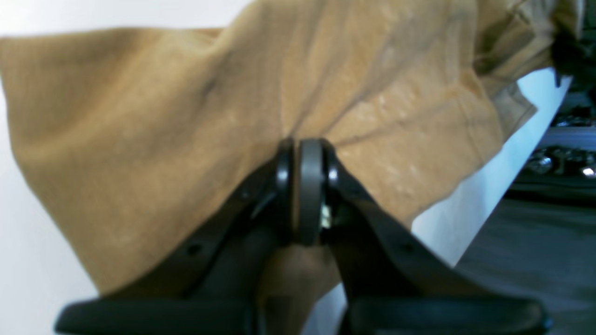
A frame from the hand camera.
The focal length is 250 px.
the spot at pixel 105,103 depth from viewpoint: 9.7cm
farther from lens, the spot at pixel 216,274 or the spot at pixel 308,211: The spot at pixel 308,211
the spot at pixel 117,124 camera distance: 9.6cm
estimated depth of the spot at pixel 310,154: 10.1cm
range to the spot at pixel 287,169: 9.9cm
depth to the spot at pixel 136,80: 9.9cm
